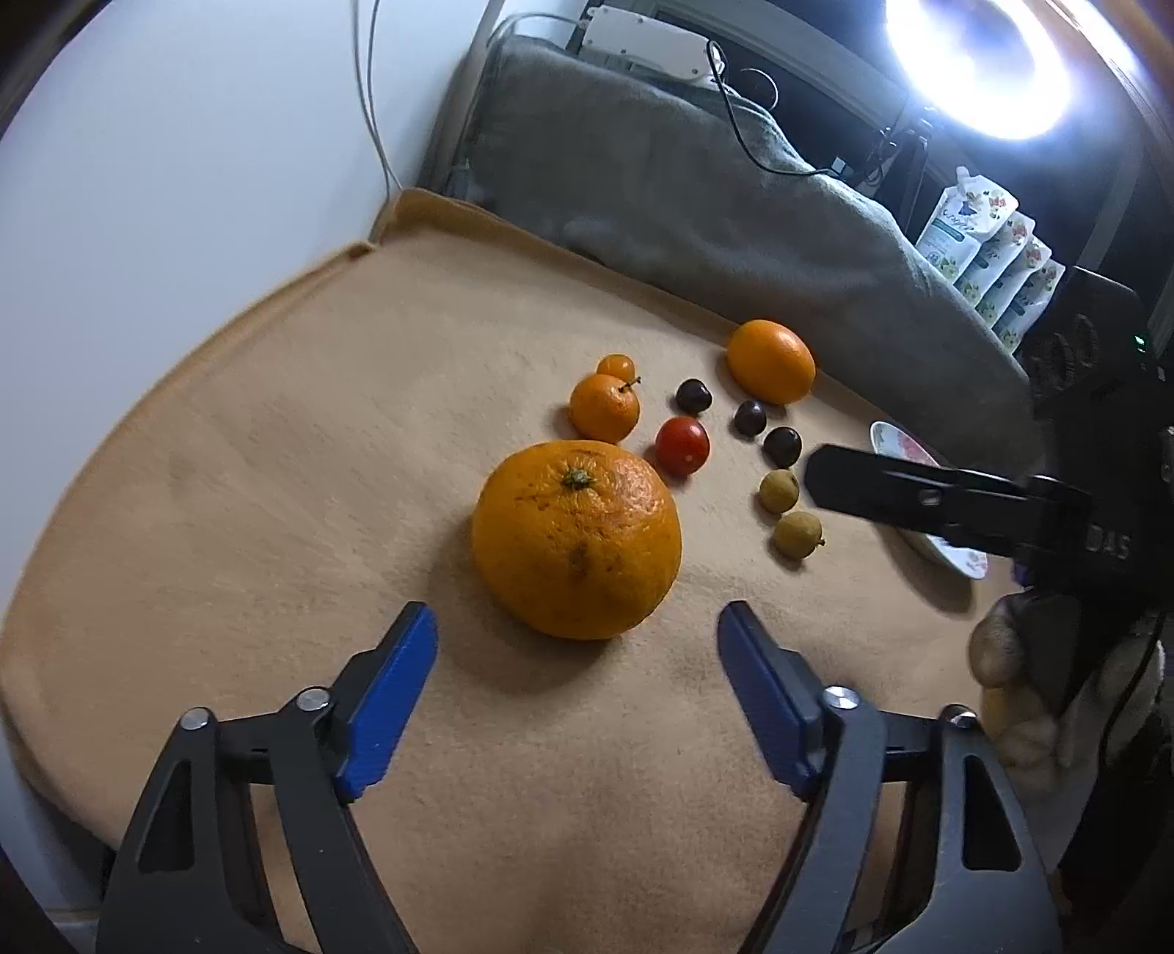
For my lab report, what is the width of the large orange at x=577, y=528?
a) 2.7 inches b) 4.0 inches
a)

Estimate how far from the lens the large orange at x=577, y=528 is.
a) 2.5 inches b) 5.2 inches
b)

